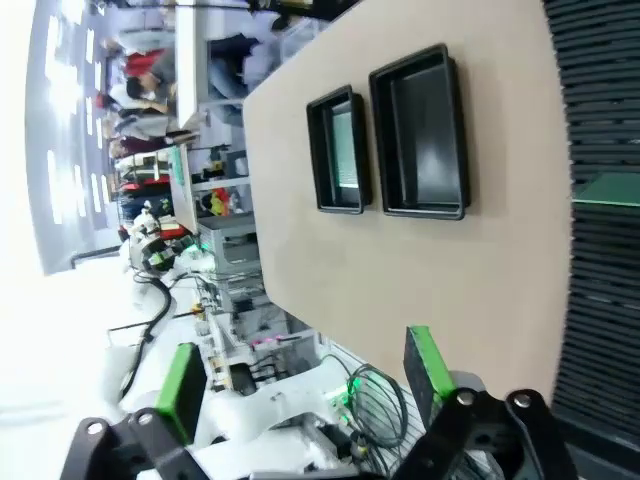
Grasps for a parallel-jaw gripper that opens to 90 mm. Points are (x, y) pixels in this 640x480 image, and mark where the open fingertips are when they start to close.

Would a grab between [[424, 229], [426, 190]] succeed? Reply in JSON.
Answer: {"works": true}

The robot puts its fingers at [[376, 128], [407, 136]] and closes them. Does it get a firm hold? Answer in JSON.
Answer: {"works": true}

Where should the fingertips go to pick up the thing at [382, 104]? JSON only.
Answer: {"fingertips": [[445, 122], [480, 75]]}

